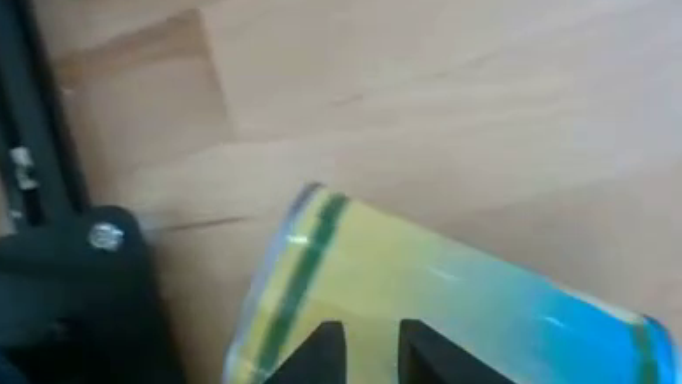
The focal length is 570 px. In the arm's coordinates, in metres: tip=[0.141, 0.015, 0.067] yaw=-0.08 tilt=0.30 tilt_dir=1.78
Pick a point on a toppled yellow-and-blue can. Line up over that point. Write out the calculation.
Toppled yellow-and-blue can: at (465, 300)
Going straight down, the gripper lands at: (364, 320)
Offset right in the image ≈ 0.025 m
Offset up in the image ≈ 0.005 m
Image right, in the arm's axes = (cos(yaw), sin(yaw)) = (cos(-0.08), sin(-0.08)) = (0.997, -0.080)
Image up, in the arm's axes = (-sin(yaw), cos(yaw)) = (0.080, 0.997)
Move = offset right × image right + offset up × image up = 0.025 × (0.997, -0.080) + 0.005 × (0.080, 0.997) = (0.025, 0.003) m
Target = tip + move = (0.141, 0.015) + (0.025, 0.003) = (0.166, 0.018) m
Length of the move = √(0.025² + 0.003²) = 0.025 m
Lined up already (within 0.02 m)? 0.025 ≥ 0.02, so no
